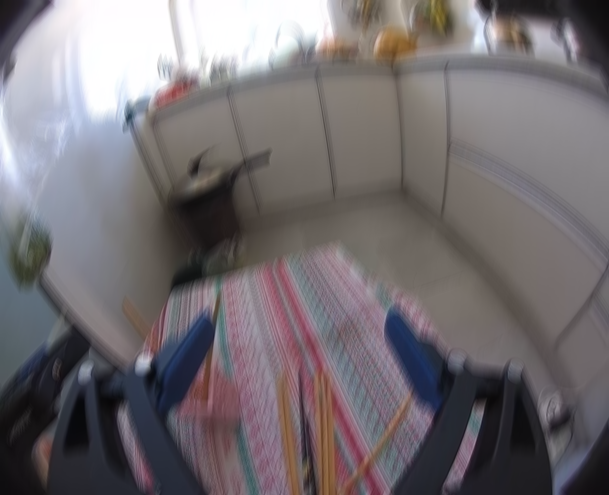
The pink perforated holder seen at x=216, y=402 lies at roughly 9 inches from the camera.
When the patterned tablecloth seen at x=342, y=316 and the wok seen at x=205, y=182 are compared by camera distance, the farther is the wok.
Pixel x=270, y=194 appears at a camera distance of 46 inches.
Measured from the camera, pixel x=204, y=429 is 10 inches away.
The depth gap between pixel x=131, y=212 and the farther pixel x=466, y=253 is 5 inches.
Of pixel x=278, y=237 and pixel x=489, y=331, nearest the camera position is pixel x=489, y=331.
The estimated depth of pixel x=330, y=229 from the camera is 44 inches.
